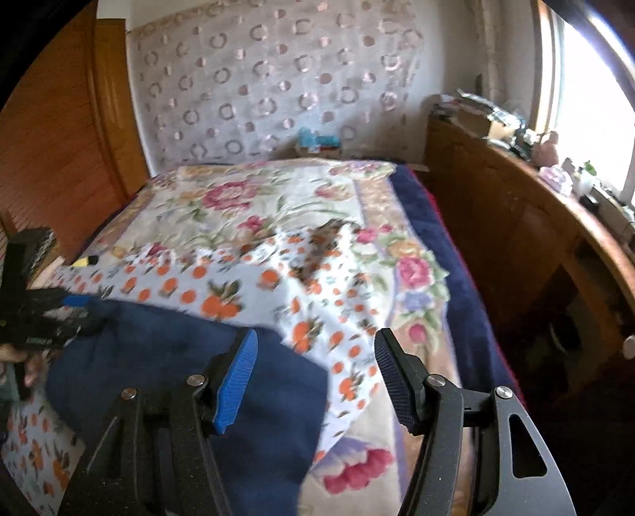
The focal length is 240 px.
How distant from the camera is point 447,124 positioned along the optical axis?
4.059ft

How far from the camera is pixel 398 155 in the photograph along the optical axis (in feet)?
5.755

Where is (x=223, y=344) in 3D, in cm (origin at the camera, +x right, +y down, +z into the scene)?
(-9.9, 7.9, 24.1)

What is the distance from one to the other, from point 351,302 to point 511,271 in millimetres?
829

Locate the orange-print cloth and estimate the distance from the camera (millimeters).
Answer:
[246, 290], 310 millimeters

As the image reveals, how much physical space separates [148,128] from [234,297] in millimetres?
2226

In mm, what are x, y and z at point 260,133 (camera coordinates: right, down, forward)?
(-437, -1076, 1692)

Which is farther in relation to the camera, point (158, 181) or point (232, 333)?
point (158, 181)

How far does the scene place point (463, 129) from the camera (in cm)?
110.0

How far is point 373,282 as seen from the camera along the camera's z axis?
64.1 centimetres

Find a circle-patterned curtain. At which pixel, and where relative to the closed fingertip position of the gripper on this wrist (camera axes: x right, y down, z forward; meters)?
(270, 87), offset (-0.340, -1.384, 1.298)

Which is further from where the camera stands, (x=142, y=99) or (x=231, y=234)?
(x=142, y=99)

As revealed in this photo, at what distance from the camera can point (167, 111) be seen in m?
1.444

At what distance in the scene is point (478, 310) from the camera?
54.9 cm

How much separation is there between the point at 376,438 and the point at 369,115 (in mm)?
1908

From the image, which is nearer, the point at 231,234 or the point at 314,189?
the point at 231,234

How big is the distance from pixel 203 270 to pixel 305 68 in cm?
175.1

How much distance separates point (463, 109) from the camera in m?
1.019

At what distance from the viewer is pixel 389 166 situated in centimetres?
117.8
